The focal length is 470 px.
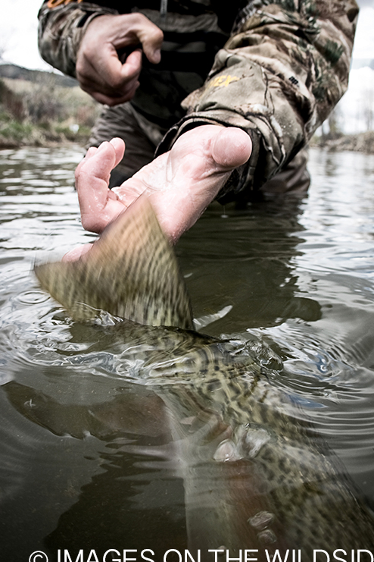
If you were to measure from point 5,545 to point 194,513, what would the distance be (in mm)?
376

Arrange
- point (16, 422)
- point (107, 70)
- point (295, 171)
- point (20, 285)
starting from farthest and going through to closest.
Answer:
point (295, 171) → point (107, 70) → point (20, 285) → point (16, 422)

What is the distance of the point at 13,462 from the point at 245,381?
2.06ft

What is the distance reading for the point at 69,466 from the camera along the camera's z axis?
3.62 feet

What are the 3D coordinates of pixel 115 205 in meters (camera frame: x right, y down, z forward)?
(-0.27, -0.29, 1.77)

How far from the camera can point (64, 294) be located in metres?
1.61

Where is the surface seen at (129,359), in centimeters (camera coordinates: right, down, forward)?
(-18, 24, 145)

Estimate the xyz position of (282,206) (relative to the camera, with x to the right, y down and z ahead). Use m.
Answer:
(0.89, -0.69, 4.27)

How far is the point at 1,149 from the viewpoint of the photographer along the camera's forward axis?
12.7 metres

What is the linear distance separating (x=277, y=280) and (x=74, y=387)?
1.30 metres

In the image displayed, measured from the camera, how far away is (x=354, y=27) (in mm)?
2898

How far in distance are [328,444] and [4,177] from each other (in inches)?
247

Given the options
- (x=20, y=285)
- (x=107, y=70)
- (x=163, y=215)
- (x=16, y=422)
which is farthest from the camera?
(x=107, y=70)

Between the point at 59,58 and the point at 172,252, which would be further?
the point at 59,58

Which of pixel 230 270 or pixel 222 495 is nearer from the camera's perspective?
pixel 222 495

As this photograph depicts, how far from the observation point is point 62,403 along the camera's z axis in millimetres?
1304

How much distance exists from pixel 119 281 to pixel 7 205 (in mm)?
3245

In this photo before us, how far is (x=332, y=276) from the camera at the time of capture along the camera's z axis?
2417mm

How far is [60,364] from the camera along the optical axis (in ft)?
4.83

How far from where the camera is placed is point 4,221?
356 cm

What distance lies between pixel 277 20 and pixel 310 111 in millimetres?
585

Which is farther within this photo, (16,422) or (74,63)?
(74,63)

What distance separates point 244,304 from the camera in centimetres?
203
